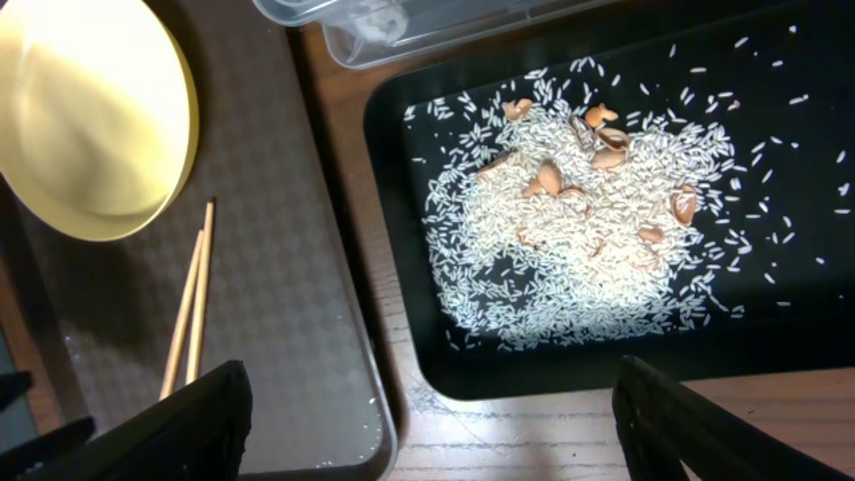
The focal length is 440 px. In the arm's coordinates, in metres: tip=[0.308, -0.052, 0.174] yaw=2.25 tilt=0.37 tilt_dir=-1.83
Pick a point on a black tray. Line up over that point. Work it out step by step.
Black tray: pixel (791, 340)
Going straight down, the gripper lands at: (490, 257)
Gap right in the picture ≈ 0.162 m
Gap up in the picture ≈ -0.037 m
Picture right, in the arm's axes = (cos(yaw), sin(yaw)) = (cos(2.25), sin(2.25)) = (-0.628, 0.778)
Picture up, in the arm's axes = (-sin(yaw), cos(yaw)) = (-0.778, -0.628)
Move = gap right · picture right + gap up · picture up = 0.162 · (-0.628, 0.778) + (-0.037) · (-0.778, -0.628) = (-0.073, 0.149) m
Target = tip + move = (0.308, -0.052) + (-0.073, 0.149) = (0.235, 0.097) m
Length of the move = √((-0.073)² + 0.149²) = 0.166 m
Lined up to begin with (within 0.02 m)? 0.166 ≥ 0.02, so no
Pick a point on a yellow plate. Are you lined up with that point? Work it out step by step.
Yellow plate: pixel (99, 107)
Going straight down, the gripper lands at: (490, 257)
Gap right in the picture ≈ -0.292 m
Gap up in the picture ≈ 0.101 m
Picture right, in the arm's axes = (cos(yaw), sin(yaw)) = (cos(2.25), sin(2.25)) = (-0.628, 0.778)
Picture up, in the arm's axes = (-sin(yaw), cos(yaw)) = (-0.778, -0.628)
Move = gap right · picture right + gap up · picture up = -0.292 · (-0.628, 0.778) + 0.101 · (-0.778, -0.628) = (0.105, -0.291) m
Target = tip + move = (0.308, -0.052) + (0.105, -0.291) = (0.413, -0.343) m
Length of the move = √(0.105² + (-0.291)²) = 0.309 m
Lined up (within 0.02 m)? 0.309 ≥ 0.02, so no
